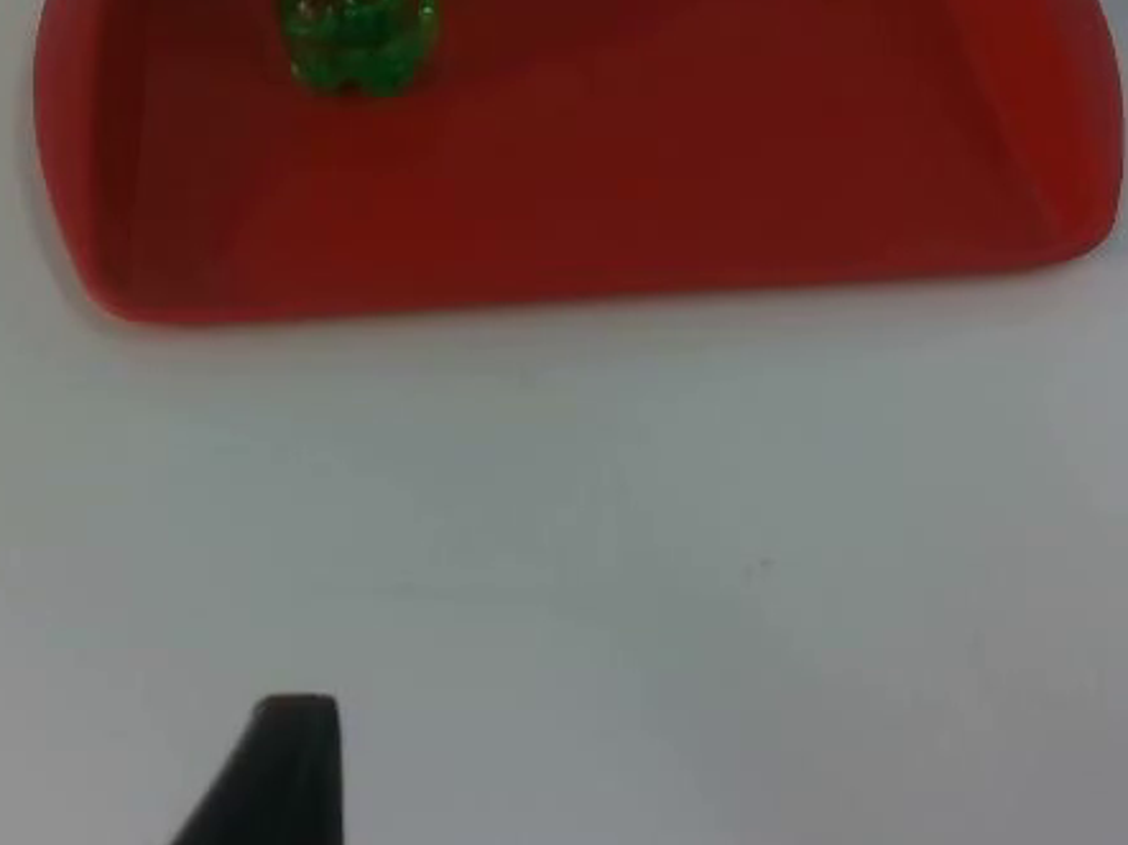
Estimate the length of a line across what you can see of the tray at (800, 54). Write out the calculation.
Real span: about 37.7 cm
Edges: (38, 106), (1107, 36)
Span in the image = sqrt((1107 - 38)^2 + (106 - 36)^2) = 1071 px
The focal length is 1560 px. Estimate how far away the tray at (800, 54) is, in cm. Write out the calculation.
Depth = focal length * real span / span in the image = 1560 * 37.7 / 1071 = 54.9 cm
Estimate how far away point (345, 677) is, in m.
0.437
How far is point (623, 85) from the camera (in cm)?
58.5
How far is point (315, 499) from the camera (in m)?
0.476
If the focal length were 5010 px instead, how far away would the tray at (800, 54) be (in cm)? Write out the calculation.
Depth = focal length * real span / span in the image = 5010 * 37.7 / 1071 = 176.4 cm
